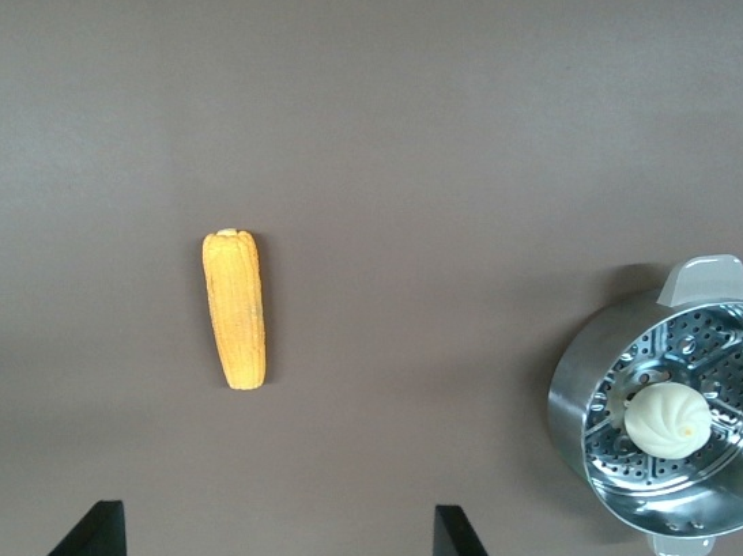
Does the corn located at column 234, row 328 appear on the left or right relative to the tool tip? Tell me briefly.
Hmm, left.

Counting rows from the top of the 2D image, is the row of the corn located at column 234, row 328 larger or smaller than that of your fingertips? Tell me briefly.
The row number is smaller for the corn located at column 234, row 328.

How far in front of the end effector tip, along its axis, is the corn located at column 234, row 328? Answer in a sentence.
It's 33 centimetres.

